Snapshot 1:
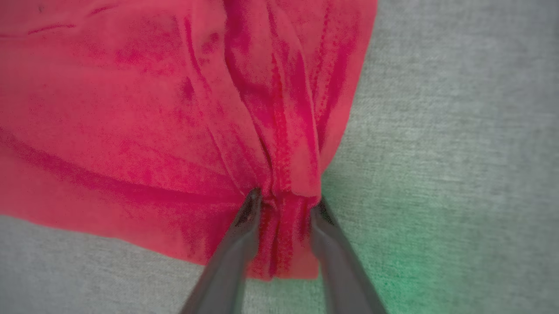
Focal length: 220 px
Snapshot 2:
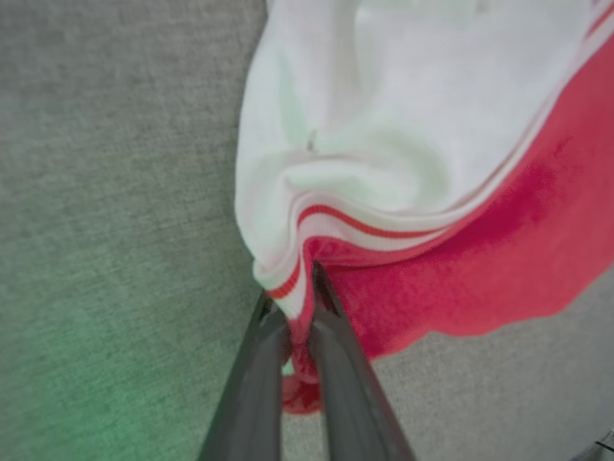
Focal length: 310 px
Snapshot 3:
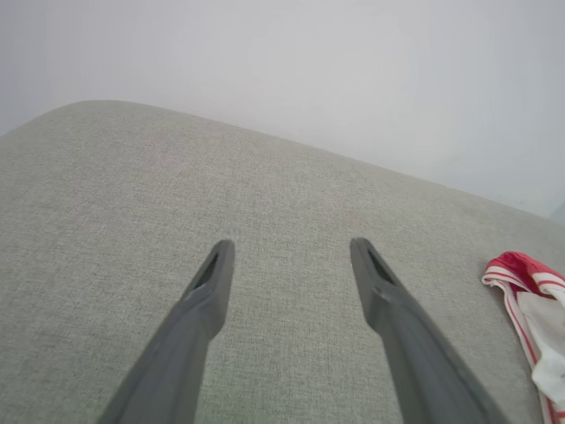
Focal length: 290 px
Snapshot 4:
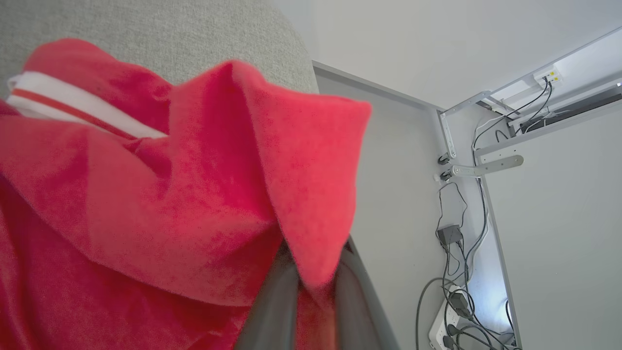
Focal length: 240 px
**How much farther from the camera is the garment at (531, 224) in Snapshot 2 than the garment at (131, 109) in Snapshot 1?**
31 millimeters.

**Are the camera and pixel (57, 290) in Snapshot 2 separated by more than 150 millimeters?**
No.

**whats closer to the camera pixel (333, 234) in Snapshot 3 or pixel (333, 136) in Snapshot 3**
Pixel (333, 234) in Snapshot 3.

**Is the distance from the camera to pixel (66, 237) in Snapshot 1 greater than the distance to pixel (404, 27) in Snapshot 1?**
Yes.

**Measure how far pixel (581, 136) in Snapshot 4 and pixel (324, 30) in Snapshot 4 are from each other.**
About 672 millimeters.

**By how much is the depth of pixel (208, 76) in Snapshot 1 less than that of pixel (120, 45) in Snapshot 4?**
99 millimeters.

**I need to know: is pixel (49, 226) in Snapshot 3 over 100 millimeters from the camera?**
Yes.

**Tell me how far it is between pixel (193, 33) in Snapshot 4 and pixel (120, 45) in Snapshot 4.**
About 70 millimeters.

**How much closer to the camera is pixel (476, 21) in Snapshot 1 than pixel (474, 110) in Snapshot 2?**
26 millimeters.

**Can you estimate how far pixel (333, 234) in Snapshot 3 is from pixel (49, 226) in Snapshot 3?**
About 222 millimeters.

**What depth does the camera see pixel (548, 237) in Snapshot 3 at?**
About 389 millimeters.

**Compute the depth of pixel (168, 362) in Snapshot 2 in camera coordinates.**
About 93 millimeters.

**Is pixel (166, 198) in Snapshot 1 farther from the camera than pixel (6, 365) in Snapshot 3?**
No.

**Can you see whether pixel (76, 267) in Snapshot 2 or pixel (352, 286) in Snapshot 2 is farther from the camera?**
Pixel (352, 286) in Snapshot 2.

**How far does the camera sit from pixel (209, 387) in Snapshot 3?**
About 159 millimeters.

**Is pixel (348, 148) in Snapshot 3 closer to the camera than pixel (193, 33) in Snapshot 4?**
No.

